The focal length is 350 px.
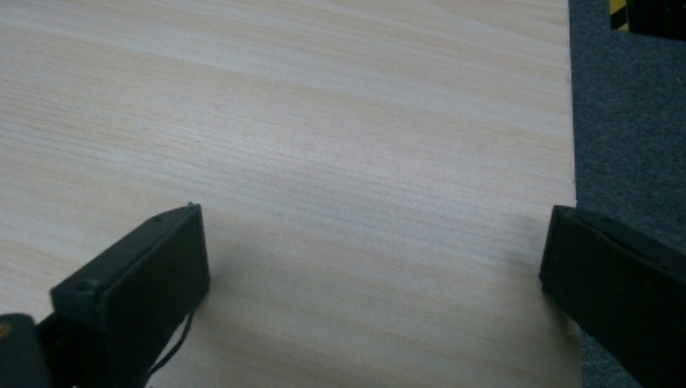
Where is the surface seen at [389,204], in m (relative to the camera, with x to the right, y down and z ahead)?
(0.015, 0.003, 0.109)

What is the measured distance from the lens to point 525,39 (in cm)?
14.1

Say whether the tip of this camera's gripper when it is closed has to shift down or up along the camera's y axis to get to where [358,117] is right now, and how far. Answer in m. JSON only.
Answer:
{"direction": "up", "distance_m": 0.036}

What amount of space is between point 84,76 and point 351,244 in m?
0.12

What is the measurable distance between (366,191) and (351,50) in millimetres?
62

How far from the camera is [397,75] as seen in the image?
13.2 centimetres

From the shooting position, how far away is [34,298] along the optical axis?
0.10m

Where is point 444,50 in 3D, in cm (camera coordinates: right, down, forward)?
(4.1, -5.7, 13.8)

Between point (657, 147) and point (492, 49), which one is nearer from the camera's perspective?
point (492, 49)

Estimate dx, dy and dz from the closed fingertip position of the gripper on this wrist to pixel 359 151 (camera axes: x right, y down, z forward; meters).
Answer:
(-0.003, -0.023, 0.005)

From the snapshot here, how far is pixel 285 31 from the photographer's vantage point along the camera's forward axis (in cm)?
14.4

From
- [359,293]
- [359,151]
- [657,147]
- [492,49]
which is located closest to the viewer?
[359,293]

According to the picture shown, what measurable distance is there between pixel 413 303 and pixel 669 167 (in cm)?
106.4

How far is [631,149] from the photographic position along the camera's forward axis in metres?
0.86

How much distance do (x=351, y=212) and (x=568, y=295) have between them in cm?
5.9

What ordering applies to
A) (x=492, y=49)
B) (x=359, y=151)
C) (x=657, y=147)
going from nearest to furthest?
1. (x=359, y=151)
2. (x=492, y=49)
3. (x=657, y=147)

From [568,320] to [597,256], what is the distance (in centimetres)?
3.3

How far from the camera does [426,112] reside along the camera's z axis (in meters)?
0.12

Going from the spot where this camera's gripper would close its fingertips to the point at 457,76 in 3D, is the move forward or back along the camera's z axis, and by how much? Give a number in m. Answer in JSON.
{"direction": "forward", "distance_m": 0.020}

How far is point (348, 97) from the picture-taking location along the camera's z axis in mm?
128

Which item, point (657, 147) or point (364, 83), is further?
point (657, 147)

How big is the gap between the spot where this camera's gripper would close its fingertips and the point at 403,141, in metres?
0.03

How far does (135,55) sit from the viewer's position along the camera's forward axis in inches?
5.46

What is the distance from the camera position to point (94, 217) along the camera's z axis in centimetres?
10.8

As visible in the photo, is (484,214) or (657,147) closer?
(484,214)

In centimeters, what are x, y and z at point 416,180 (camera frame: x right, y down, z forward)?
(2.4, -0.5, 11.3)
